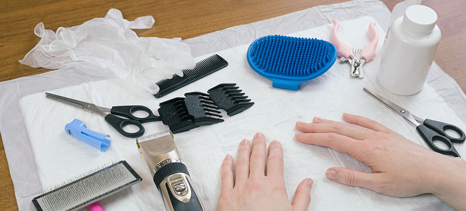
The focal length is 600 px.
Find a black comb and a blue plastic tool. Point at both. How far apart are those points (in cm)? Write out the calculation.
Black comb: at (191, 74), depth ≈ 88.5 cm
Blue plastic tool: at (290, 59), depth ≈ 85.8 cm
Gap across the image ≈ 14.5 cm
Depth gap = 88.5 - 85.8 = 2.7 cm
Straight-line distance = √(gap across the image² + depth gap²) = √(14.5² + 2.7²) = 14.7 cm
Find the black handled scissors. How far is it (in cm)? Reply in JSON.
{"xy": [112, 114], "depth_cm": 82.7}
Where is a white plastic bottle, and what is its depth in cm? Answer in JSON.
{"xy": [410, 51], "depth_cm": 78.9}
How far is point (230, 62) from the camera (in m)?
0.92
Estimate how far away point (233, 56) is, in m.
0.93
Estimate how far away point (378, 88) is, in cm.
86.8
